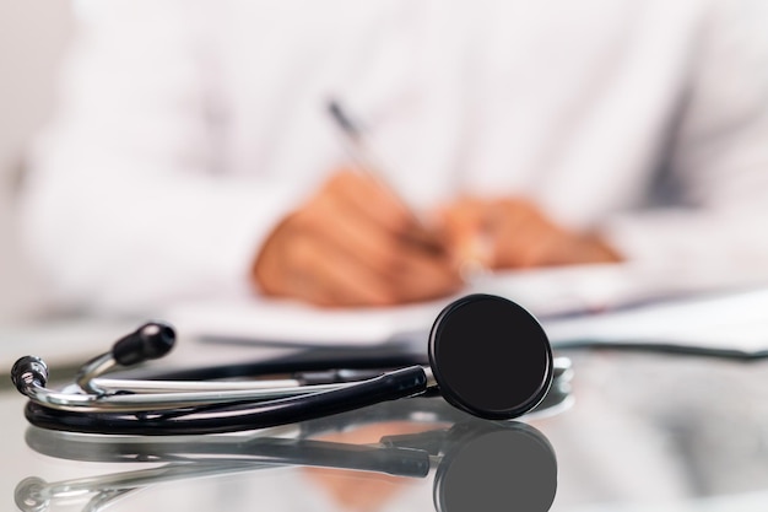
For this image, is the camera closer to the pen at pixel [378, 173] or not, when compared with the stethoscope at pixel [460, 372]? No
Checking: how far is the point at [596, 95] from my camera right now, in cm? 88.7 cm
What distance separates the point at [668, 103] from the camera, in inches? 34.9 in
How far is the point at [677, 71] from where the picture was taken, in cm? 88.8 cm
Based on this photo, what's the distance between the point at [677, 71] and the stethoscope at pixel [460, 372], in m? 0.567 m
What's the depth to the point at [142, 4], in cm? 81.2 cm
